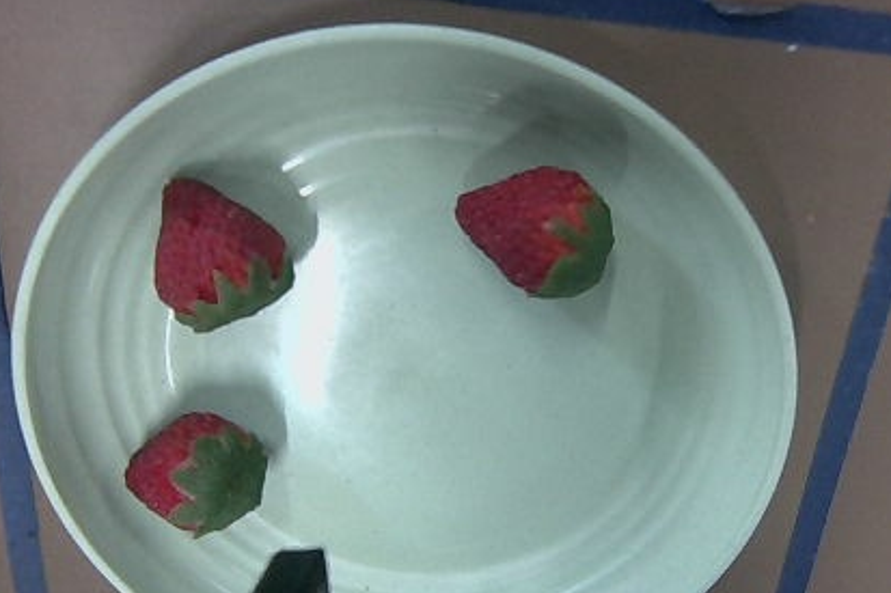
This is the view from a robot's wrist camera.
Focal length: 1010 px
Hey, is the plate near (477, 451) within 10 cm of your fingertips right now? Answer yes or no. Answer: No.
